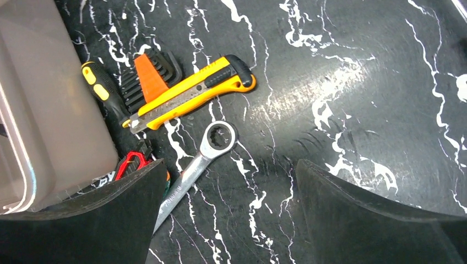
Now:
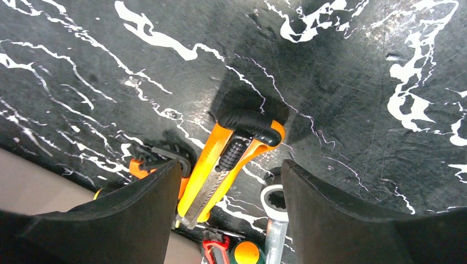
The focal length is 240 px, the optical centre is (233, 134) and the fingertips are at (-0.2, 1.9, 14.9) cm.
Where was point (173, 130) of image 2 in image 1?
[189, 54]
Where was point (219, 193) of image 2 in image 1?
[181, 109]
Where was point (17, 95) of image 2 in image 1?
out of view
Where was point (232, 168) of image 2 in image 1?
[209, 88]
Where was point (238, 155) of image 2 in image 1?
[220, 80]
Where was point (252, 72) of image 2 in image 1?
[260, 46]
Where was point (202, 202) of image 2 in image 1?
[163, 111]
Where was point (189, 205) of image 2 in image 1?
[152, 108]
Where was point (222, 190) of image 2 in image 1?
[186, 107]
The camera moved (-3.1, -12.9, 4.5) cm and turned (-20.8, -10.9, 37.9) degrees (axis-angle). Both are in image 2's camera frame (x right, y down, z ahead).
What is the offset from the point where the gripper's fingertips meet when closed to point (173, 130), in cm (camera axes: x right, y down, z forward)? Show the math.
Same point in image 1: (189, 54)
Lens distortion: small
Corrected for the turn = (189, 54) rotated by (20.8, 10.9, -37.9) degrees = (153, -9)
Parallax in y = -9 − 130 = -139 px
Pixels from centre = -9 − 134 = -143 px
Depth = (focal length × move down − pixels from centre × move ahead) ÷ parallax = (240 × (-12.9) − (-143) × 4.5) ÷ (-139) = (-3096 − (-643.5)) ÷ (-139) = -2452.5 ÷ (-139) = 17.6 cm
Right of the camera = (x − centre x) × depth ÷ focal length = (173 − 233) × 17.6 ÷ 240 = -4.4 cm
Down from the camera = (y − centre y) × depth ÷ focal length = (130 − 134) × 17.6 ÷ 240 = -0.3 cm
From the fingertips = (right, down, depth) − fingertips = (-4.4, -0.3, 17.6) − (-0.2, 1.9, 14.9) = (-4.2, -2.2, 2.7) cm
Between the fingers? no
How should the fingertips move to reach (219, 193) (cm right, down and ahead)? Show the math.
Same point in image 1: (181, 109)
Lens distortion: small
Corrected for the turn = (181, 109) rotated by (20.8, 10.9, -37.9) degrees = (189, 48)
Parallax in y = 48 − 193 = -145 px
Pixels from centre = 48 − 134 = -86 px
Depth = (focal length × move down − pixels from centre × move ahead) ÷ parallax = (240 × (-12.9) − (-86) × 4.5) ÷ (-145) = (-3096 − (-387)) ÷ (-145) = -2709 ÷ (-145) = 18.7 cm
Right of the camera = (x − centre x) × depth ÷ focal length = (219 − 233) × 18.7 ÷ 240 = -1.1 cm
Down from the camera = (y − centre y) × depth ÷ focal length = (193 − 134) × 18.7 ÷ 240 = 4.6 cm
From the fingertips = (right, down, depth) − fingertips = (-1.1, 4.6, 18.7) − (-0.2, 1.9, 14.9) = (-0.9, 2.7, 3.8) cm
Between the fingers? no
